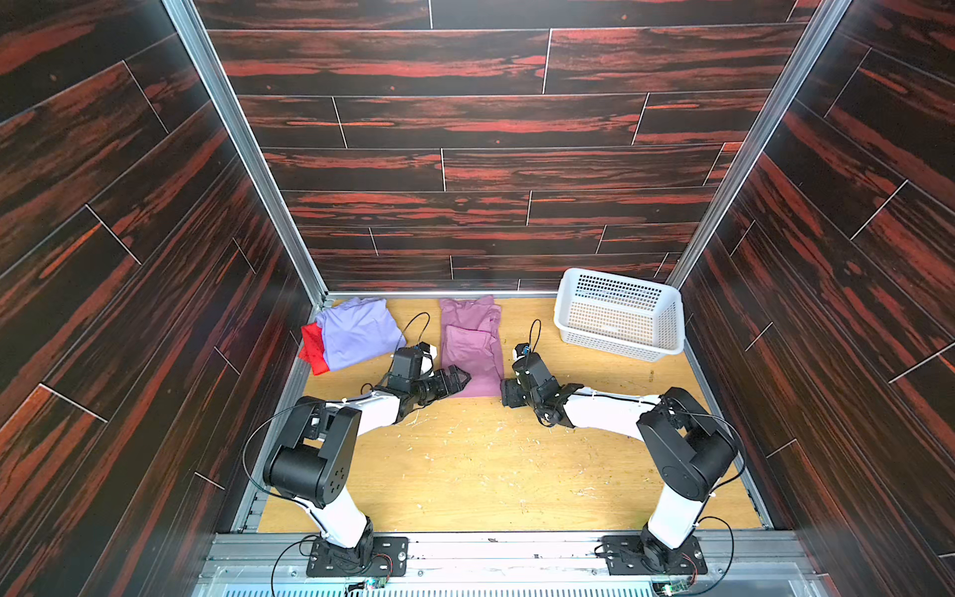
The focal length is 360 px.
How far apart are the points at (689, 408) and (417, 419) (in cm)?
64.7
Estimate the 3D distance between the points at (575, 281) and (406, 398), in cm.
70.7
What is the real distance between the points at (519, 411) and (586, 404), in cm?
35.6
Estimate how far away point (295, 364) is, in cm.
111.8
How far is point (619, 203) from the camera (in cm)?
98.6
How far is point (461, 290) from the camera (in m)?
1.265
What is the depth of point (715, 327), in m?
1.020
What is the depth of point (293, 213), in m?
1.014
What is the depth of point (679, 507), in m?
0.557
